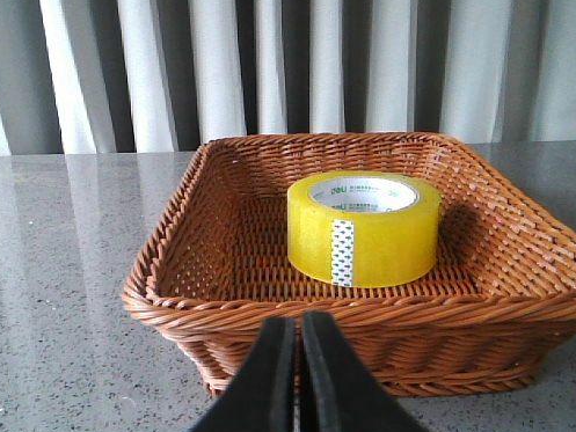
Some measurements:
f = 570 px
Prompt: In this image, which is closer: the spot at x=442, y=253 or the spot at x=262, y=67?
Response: The spot at x=442, y=253

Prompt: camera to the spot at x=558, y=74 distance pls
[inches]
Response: 29.8 inches

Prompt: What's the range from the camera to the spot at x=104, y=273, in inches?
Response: 17.2 inches

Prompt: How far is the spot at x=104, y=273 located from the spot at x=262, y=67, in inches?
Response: 15.9 inches

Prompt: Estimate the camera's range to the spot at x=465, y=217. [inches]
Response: 17.1 inches

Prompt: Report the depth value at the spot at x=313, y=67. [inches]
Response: 29.5 inches

